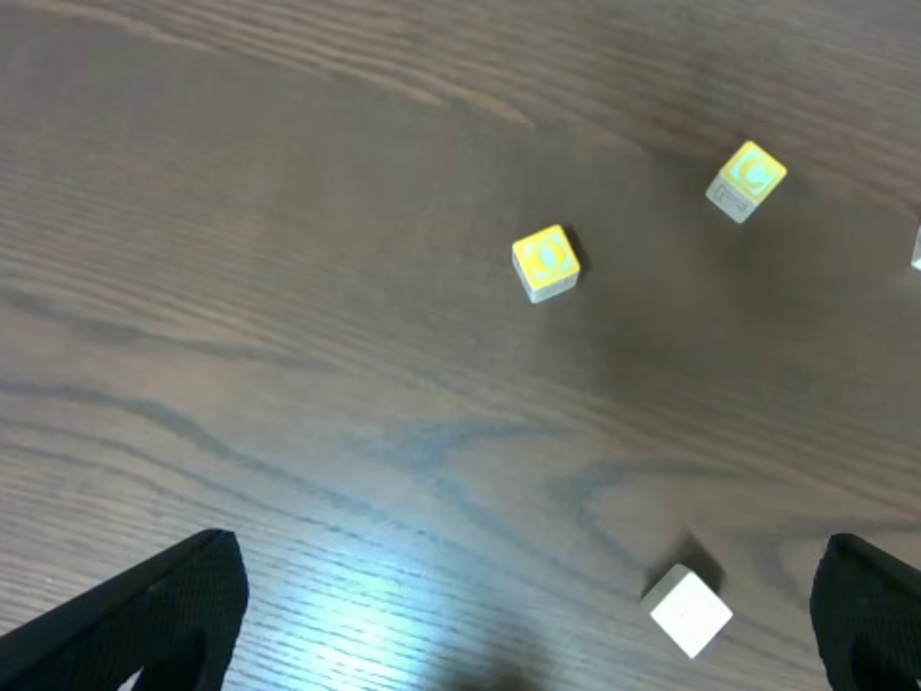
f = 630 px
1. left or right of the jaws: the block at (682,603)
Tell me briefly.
right
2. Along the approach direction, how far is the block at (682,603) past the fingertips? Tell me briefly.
Roughly 15.2 centimetres.
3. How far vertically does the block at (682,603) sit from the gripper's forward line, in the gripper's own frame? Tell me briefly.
Around 18.1 centimetres down, I think.
